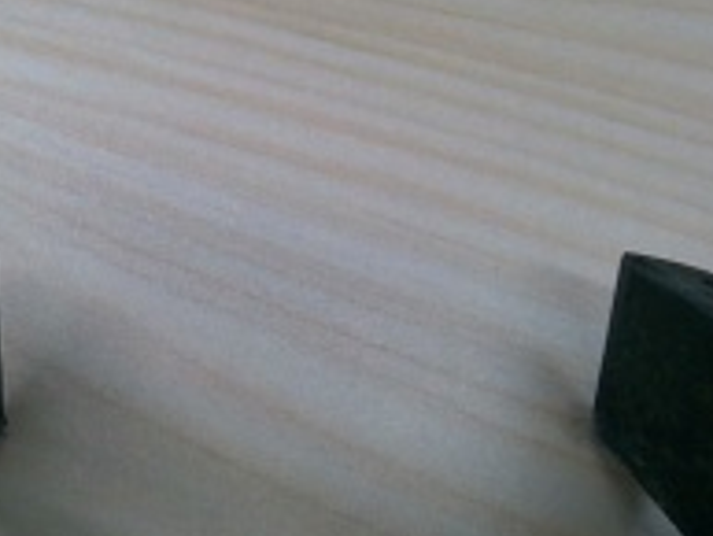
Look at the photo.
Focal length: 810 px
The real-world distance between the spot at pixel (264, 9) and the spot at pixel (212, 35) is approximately 1.1cm.
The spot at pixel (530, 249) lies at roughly 12.1cm from the camera.
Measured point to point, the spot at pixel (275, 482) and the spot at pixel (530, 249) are 5.0cm apart.
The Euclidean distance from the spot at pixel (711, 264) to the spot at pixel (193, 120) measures 7.8cm.
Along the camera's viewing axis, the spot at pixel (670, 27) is 14.6cm out.
